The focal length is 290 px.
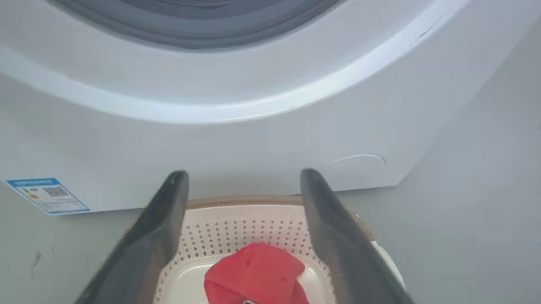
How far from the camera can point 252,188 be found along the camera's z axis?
45.3 centimetres

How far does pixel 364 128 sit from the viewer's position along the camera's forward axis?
36.8 cm

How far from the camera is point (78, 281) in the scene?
417 millimetres

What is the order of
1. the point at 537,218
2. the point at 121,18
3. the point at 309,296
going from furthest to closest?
the point at 537,218
the point at 309,296
the point at 121,18

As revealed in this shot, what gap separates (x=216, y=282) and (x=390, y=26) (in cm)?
35.6

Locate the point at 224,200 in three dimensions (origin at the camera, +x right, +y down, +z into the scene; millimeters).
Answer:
(-57, 61, 353)

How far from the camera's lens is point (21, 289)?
0.405 metres

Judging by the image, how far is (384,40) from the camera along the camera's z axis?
0.289m

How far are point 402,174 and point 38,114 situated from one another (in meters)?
0.507

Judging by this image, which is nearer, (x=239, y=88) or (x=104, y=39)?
(x=104, y=39)

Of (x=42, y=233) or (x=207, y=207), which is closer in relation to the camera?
(x=207, y=207)

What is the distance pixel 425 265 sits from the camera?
1.550 ft

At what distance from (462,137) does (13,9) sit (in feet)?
2.532

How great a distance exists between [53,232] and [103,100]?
32.7 cm

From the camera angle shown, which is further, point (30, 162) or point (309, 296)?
point (309, 296)

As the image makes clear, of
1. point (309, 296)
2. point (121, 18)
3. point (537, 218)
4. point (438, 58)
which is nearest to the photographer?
point (121, 18)

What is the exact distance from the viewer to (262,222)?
1.261 feet

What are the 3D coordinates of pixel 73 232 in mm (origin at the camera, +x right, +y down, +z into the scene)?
(-338, 138, 462)

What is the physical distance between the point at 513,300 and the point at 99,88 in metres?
0.648

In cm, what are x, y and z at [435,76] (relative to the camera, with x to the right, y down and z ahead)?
(17.3, -7.9, 31.3)

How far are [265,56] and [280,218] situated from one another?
0.204 metres

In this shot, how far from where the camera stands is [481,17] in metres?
0.261

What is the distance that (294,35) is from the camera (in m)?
0.275
